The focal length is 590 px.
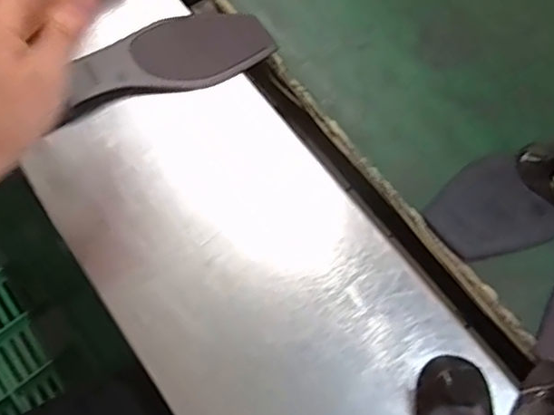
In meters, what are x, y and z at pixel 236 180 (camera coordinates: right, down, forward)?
(-0.032, -0.023, 0.488)

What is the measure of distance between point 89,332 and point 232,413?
30.4cm

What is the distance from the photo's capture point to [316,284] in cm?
44.5

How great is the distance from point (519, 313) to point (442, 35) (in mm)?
280

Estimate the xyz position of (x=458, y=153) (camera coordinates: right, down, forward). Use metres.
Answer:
(0.164, -0.049, 0.511)

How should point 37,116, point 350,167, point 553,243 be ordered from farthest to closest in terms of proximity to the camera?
point 350,167, point 553,243, point 37,116

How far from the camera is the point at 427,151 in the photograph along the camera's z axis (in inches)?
20.22

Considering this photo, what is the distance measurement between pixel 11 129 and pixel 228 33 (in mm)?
241

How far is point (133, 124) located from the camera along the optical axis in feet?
1.662

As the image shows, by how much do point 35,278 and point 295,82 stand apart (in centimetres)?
37.5

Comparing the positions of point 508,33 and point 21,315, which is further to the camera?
point 21,315

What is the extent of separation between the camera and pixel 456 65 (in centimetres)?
54.9

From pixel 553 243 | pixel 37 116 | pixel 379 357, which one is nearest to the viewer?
pixel 37 116

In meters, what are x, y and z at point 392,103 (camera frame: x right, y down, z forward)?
(0.109, -0.098, 0.534)

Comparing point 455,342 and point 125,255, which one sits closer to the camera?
point 455,342

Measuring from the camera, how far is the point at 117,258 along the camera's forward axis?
0.475 m

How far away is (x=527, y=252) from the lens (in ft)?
1.532

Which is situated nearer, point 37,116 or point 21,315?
point 37,116

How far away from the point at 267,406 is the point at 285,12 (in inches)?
14.60

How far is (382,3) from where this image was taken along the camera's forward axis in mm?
580

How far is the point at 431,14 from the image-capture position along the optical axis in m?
0.572

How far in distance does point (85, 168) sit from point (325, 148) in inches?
8.13

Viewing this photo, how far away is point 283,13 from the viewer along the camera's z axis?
57.8 centimetres
